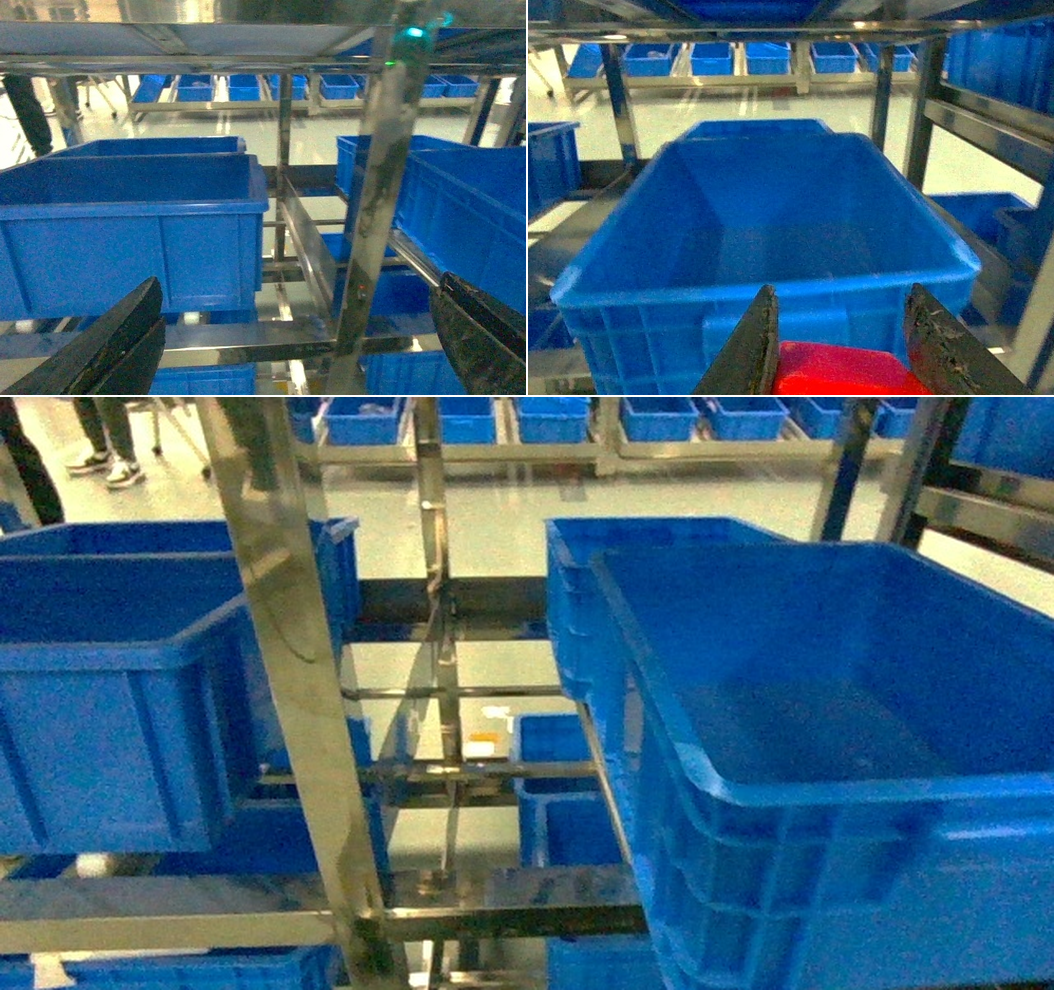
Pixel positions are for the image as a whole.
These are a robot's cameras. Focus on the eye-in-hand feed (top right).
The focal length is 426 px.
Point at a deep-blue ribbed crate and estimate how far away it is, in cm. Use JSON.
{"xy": [775, 243], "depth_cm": 70.5}
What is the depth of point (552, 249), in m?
0.697
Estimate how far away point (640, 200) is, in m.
0.491
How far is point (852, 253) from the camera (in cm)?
67.4
